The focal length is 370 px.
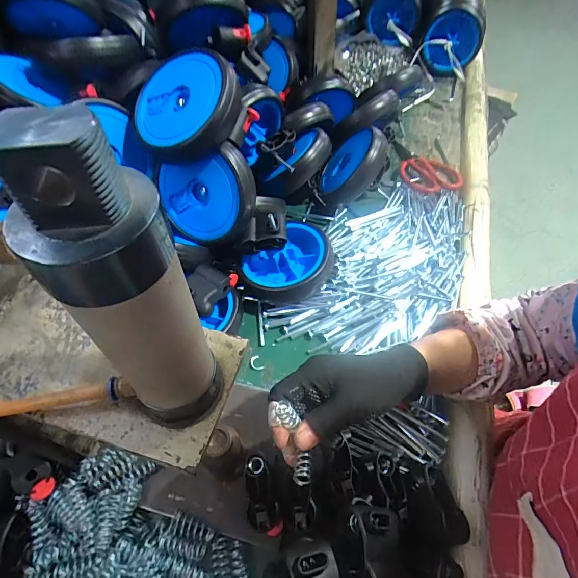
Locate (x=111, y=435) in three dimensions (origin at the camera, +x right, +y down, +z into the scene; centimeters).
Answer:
(-10.2, 8.4, 21.3)

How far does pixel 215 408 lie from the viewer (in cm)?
22.3

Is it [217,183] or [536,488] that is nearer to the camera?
[536,488]

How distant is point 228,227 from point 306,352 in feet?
0.606

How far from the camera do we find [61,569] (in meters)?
0.328

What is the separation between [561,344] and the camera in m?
0.345

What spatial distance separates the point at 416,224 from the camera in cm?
57.8

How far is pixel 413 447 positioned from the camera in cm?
39.1

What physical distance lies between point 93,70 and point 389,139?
19.26 inches

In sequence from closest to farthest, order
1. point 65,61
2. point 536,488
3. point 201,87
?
1. point 536,488
2. point 201,87
3. point 65,61

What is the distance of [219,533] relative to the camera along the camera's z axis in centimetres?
35.0

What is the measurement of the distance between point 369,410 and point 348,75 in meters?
0.822

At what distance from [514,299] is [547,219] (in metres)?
1.438

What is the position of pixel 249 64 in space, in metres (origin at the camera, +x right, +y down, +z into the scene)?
(-0.061, -0.347, 0.573)

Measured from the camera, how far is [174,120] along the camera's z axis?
421mm

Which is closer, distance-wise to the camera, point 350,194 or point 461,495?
point 461,495

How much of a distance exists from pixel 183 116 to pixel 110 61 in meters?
0.164

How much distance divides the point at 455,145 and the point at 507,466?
597mm

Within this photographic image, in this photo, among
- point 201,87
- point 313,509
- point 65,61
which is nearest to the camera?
point 313,509

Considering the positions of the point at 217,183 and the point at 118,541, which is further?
the point at 217,183

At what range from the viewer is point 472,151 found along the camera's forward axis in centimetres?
67.9

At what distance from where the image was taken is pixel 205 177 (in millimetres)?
446

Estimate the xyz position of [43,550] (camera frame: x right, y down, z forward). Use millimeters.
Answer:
(-221, 235, 333)
